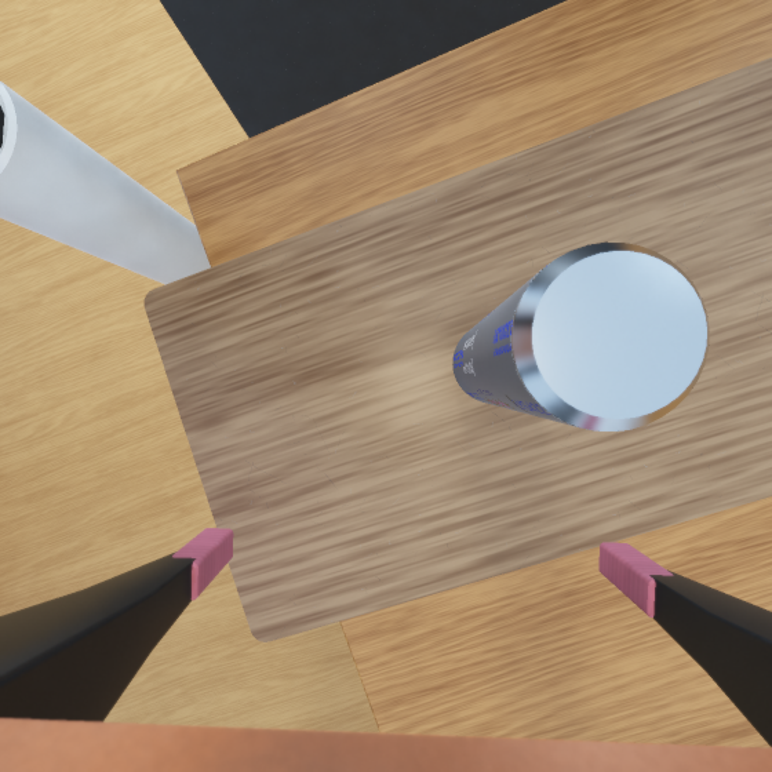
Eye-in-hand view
What's the spacing between the jaw tips and the can @ (590, 341) (cm)? Answer: approximately 7.7 cm
What vertical correction in the tool frame aligns the tool tip with the surface at (724, 33) (cm)? Answer: up 27.1 cm
Please tell me how far I should go up or down in the end effector's frame to center on the surface at (590, 681). I need it in cm. Answer: down 15.1 cm
For the surface at (724, 33), what's the left/right correction for the gripper (cm)? Answer: right 20.7 cm
Is the surface at (426, 266) inside 30 cm of the manipulator's finger tips? Answer: yep
How far is the surface at (590, 681) displaced sideways from the gripper fingers (cm)? Answer: right 12.8 cm
